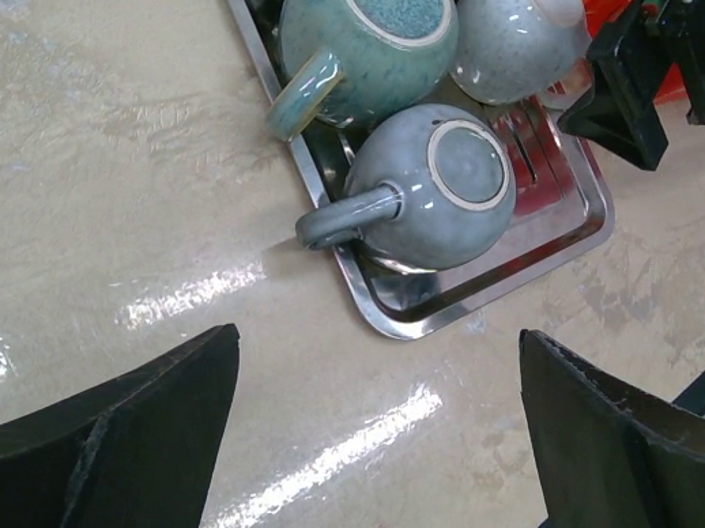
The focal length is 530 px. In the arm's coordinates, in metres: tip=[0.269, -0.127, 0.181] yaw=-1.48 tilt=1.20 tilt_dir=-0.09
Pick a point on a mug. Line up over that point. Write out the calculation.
Mug: at (368, 25)
Where the gripper would land: (256, 379)
Offset right in the picture ≈ 0.025 m
Offset up in the picture ≈ 0.178 m
Picture right, in the arm's axes = (cos(yaw), sin(yaw)) = (cos(-1.48), sin(-1.48)) = (0.091, -0.996)
Picture up, in the arm's axes = (-sin(yaw), cos(yaw)) = (0.996, 0.091)
Move = offset right × picture right + offset up × picture up = 0.025 × (0.091, -0.996) + 0.178 × (0.996, 0.091) = (0.180, -0.009) m
New position = tip + move = (0.269, -0.127) + (0.180, -0.009) = (0.449, -0.136) m
Distance to move = √(0.180² + (-0.009)²) = 0.180 m
Lined up already (within 0.02 m)? 0.180 ≥ 0.02, so no
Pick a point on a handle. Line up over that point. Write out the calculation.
Handle: at (332, 225)
Where the gripper would land: (256, 379)
Offset right in the picture ≈ 0.020 m
Offset up in the picture ≈ 0.074 m
Picture right, in the arm's axes = (cos(yaw), sin(yaw)) = (cos(-1.48), sin(-1.48)) = (0.091, -0.996)
Picture up, in the arm's axes = (-sin(yaw), cos(yaw)) = (0.996, 0.091)
Move = offset right × picture right + offset up × picture up = 0.020 × (0.091, -0.996) + 0.074 × (0.996, 0.091) = (0.076, -0.013) m
New position = tip + move = (0.269, -0.127) + (0.076, -0.013) = (0.345, -0.140) m
Distance to move = √(0.076² + (-0.013)²) = 0.077 m
Lined up already (within 0.02 m)? 0.077 ≥ 0.02, so no
